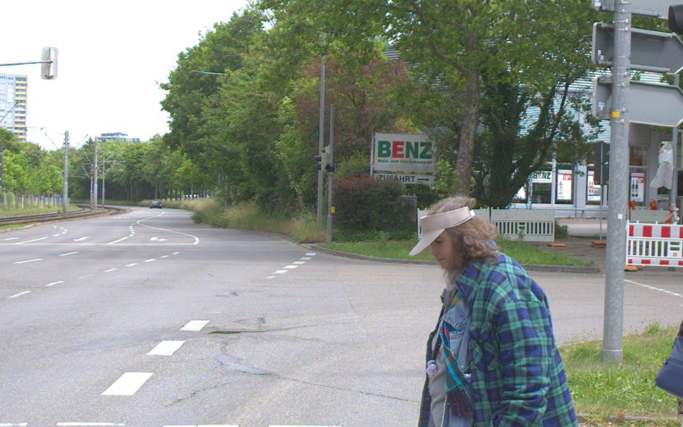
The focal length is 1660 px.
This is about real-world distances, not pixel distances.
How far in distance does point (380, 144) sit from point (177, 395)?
46848 mm

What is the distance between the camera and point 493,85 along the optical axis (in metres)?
46.9

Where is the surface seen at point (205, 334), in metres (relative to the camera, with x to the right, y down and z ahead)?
(-1.49, 1.32, 18.25)

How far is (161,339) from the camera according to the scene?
58.0 feet

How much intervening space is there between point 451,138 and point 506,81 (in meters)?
5.15

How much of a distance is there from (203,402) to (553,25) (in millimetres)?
30730

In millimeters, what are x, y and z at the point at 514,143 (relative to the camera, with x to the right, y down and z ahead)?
(5597, -2224, 53791)

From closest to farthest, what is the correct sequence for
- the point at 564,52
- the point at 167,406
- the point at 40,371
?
the point at 167,406 → the point at 40,371 → the point at 564,52

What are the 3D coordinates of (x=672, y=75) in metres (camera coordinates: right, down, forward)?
(2.89, -1.20, 14.58)

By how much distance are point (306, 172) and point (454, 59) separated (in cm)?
1372

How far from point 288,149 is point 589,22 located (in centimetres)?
1984

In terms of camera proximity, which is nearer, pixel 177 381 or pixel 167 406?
pixel 167 406

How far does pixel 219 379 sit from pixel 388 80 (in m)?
37.8

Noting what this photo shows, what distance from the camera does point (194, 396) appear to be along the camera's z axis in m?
12.9

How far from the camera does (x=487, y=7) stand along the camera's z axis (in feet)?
152

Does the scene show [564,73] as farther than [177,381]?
Yes

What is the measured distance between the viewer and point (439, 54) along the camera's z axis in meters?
48.2

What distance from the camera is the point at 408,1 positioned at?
44673 millimetres

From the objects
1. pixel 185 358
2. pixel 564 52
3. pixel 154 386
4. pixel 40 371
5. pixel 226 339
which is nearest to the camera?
pixel 154 386

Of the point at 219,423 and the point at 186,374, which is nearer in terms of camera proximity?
the point at 219,423

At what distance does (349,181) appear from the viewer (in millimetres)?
54711

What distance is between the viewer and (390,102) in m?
59.1

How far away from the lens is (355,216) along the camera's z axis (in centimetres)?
5346
